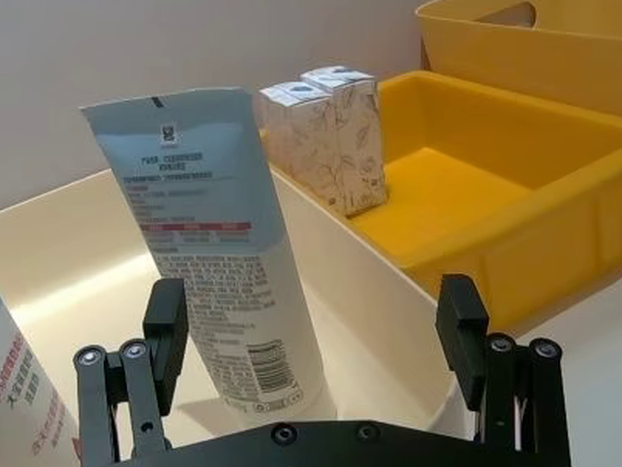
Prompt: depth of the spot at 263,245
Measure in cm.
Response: 23.2

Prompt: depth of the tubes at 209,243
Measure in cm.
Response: 24.0

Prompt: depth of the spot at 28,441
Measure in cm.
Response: 23.4

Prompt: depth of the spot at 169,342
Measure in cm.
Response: 16.4

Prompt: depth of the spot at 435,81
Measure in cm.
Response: 48.3

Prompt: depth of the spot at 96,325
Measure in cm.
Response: 42.5

